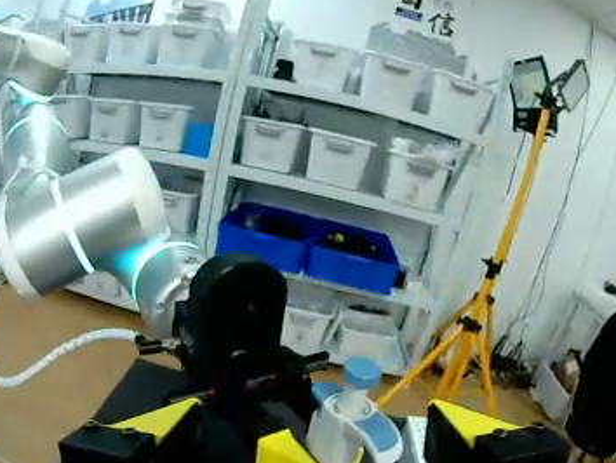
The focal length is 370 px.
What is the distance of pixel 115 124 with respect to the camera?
1.646 m

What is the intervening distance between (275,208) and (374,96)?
36.31 inches

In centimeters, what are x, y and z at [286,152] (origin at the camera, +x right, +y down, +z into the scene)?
(-9.9, -36.1, 164.6)

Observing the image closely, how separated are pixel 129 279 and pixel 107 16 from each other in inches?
100.74

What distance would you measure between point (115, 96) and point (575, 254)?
128.16 inches

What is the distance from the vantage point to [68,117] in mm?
1557

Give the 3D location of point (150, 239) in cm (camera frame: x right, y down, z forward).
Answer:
(-15.4, 0.5, 33.8)

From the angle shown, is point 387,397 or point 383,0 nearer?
point 387,397

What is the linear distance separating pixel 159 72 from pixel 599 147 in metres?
2.711

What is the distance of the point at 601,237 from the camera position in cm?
203.3

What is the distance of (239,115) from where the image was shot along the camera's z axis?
1.576 m

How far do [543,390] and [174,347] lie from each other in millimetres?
2420

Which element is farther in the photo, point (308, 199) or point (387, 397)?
point (308, 199)

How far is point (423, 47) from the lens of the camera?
6.150 feet

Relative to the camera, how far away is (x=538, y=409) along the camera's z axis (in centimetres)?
179.4

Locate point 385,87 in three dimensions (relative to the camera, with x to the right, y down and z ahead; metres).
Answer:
(0.337, -0.646, 1.529)

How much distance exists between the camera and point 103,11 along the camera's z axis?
194.6 cm

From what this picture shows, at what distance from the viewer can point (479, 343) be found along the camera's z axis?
5.059 feet

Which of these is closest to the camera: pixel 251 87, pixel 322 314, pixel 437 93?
pixel 437 93

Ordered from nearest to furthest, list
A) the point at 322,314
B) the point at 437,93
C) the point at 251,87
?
the point at 437,93, the point at 251,87, the point at 322,314

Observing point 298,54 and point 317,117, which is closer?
point 298,54

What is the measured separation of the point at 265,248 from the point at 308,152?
1.604ft

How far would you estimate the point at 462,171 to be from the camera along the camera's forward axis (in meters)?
1.834
